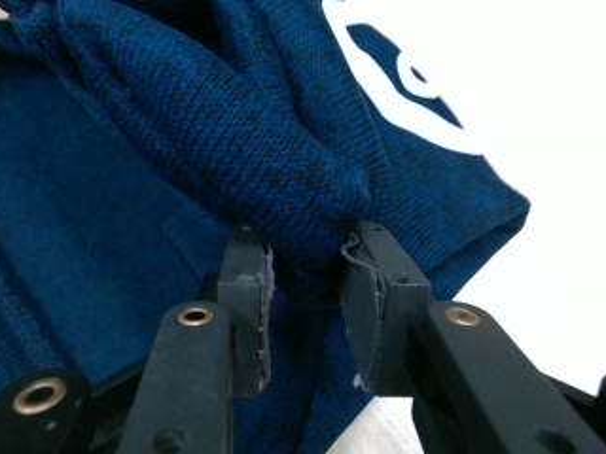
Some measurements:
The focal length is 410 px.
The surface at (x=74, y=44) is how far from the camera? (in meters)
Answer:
0.084 meters
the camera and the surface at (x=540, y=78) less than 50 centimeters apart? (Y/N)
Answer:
Y
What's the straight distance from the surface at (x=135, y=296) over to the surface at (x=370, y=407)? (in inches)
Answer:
3.5 inches
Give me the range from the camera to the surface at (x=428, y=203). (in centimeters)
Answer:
12.2 centimeters
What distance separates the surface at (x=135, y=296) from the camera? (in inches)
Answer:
5.7 inches
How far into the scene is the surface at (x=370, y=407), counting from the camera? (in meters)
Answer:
0.123 meters
